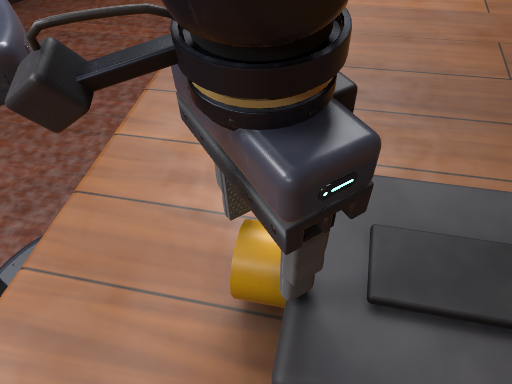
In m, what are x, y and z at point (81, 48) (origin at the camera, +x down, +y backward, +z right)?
(-0.877, -2.457, -1.066)

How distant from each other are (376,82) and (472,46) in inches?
6.45

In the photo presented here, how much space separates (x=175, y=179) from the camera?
1.343ft

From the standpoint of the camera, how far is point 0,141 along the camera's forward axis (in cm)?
190.0

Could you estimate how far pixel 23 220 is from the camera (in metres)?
1.570

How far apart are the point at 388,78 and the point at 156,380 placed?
1.409 ft

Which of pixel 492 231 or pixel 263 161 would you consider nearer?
pixel 263 161

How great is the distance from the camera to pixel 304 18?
0.127 m

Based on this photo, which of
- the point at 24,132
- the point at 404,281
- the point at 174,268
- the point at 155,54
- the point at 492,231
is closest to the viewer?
the point at 155,54

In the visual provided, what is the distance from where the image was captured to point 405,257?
0.264 metres

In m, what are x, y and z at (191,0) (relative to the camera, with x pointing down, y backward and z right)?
(-0.056, -0.118, -0.019)

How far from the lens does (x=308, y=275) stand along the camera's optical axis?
0.745 feet

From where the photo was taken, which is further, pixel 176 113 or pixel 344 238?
pixel 176 113

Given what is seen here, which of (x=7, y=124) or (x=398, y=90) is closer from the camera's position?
(x=398, y=90)

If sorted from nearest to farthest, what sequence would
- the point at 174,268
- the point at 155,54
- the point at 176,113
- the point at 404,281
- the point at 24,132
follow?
the point at 155,54 < the point at 404,281 < the point at 174,268 < the point at 176,113 < the point at 24,132

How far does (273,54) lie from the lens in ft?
0.448

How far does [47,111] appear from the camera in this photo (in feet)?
0.490

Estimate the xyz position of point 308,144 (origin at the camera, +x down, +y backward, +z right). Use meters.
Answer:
(-0.018, -0.152, 0.020)

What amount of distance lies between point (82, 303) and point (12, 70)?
36.5 centimetres

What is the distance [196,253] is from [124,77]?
218 mm

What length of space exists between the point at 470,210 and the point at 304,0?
9.26 inches

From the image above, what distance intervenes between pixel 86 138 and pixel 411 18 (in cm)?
163.8

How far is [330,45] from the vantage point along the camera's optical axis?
0.141 m
